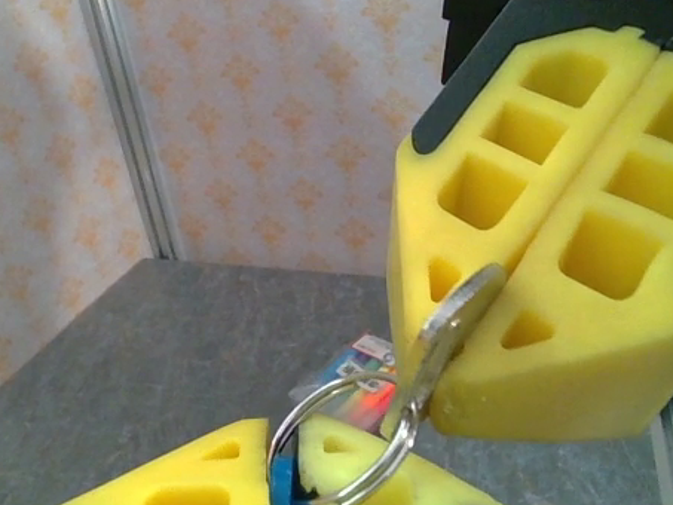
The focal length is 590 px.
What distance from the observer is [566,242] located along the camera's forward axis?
0.082 metres

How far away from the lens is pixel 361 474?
73mm

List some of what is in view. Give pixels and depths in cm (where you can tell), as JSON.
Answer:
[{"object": "pale metal key", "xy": [452, 327], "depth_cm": 7.6}, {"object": "colourful packet", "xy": [361, 361]}, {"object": "thin metal ring", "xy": [388, 473]}]

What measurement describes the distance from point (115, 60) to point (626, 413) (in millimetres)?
874

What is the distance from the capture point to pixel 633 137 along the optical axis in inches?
3.37

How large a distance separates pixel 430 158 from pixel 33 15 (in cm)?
79.4

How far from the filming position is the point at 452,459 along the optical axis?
540 mm

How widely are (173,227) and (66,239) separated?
0.207 metres

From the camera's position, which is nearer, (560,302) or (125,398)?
(560,302)

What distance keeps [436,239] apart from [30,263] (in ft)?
2.543

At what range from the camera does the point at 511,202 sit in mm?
90

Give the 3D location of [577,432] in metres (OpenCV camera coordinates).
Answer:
(0.035, 0.026, 0.089)

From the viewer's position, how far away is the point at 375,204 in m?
0.837

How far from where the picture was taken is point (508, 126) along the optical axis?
0.095m

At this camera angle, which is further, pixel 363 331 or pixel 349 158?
pixel 349 158

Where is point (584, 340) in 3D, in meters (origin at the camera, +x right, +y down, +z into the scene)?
(0.031, 0.011, 0.076)

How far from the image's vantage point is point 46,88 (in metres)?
0.739

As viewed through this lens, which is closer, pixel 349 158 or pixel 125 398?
pixel 125 398
